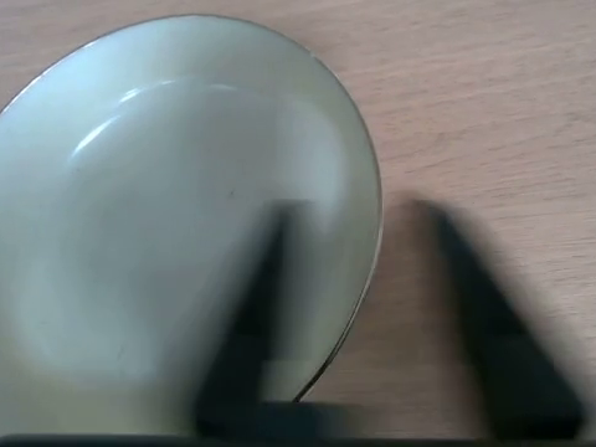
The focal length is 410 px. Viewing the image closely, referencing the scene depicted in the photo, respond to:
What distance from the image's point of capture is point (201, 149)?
0.509 ft

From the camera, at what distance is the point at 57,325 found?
15.0 centimetres

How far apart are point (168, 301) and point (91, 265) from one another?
0.033 meters

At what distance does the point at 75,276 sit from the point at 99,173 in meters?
0.039

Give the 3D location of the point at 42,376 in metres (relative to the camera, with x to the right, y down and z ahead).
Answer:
(-0.082, 0.050, 0.140)

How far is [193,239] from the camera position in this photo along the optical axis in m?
0.153

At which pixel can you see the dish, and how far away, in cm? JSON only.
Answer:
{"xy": [124, 248], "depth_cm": 15.8}

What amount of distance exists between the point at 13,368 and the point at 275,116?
0.118 m

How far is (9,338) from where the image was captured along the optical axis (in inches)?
5.63

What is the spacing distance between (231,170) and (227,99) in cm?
2.6

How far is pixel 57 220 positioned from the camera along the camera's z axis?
0.520 ft

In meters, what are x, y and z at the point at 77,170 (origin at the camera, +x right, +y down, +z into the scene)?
(-0.082, -0.020, 0.161)

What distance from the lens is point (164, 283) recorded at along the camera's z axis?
0.153 metres

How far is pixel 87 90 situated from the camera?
15.5cm

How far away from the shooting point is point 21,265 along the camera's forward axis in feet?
0.500
